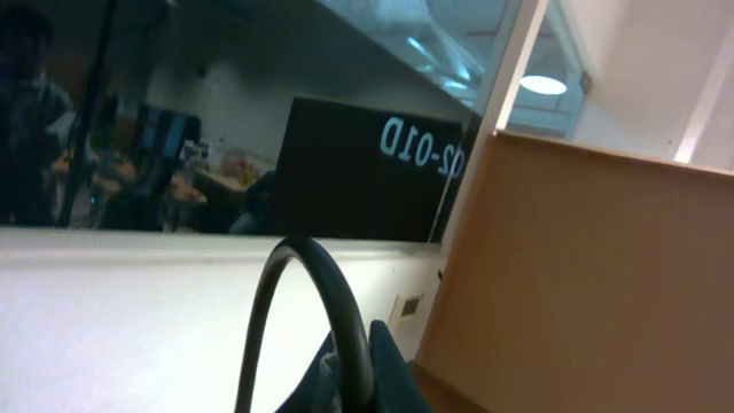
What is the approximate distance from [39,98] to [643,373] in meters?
1.208

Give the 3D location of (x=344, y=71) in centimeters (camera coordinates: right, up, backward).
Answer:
(-4.5, 26.4, -72.2)

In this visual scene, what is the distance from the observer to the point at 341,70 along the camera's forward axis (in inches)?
28.12

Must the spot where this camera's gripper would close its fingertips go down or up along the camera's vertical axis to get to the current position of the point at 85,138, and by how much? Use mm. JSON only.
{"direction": "up", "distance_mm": 119}

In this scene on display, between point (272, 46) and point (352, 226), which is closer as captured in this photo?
point (272, 46)

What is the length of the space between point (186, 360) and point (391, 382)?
2.138 feet

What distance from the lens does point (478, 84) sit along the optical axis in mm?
1104

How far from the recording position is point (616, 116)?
182.1cm

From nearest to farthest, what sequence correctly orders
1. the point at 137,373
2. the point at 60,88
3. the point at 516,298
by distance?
the point at 60,88, the point at 137,373, the point at 516,298

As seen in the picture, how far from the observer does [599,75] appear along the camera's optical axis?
1.864 m

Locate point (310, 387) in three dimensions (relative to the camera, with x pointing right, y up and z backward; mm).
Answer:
(-10, -30, -63)

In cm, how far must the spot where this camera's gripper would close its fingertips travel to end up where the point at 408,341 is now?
112.3

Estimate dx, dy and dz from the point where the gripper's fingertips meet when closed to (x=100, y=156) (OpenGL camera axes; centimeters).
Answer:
(-33.9, 9.8, -37.3)

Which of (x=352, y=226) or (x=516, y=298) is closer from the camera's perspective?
(x=352, y=226)

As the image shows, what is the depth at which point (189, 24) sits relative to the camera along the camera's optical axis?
0.501 m

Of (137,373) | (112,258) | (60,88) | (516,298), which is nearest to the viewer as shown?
(60,88)

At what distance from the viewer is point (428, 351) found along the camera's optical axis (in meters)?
1.212

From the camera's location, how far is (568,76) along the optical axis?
1746 millimetres

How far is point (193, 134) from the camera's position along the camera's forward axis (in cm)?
54.7

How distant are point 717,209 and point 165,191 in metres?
1.068

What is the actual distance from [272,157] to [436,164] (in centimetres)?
54.1

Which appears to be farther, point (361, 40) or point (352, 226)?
point (352, 226)

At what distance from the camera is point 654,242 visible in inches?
33.45

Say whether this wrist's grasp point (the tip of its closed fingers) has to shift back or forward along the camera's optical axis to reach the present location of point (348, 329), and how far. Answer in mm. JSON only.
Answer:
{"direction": "back", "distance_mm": 22}

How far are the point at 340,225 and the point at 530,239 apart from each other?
548mm

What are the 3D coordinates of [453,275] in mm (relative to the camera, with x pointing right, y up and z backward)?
(269, -215, -1170)

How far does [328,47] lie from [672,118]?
5.865ft
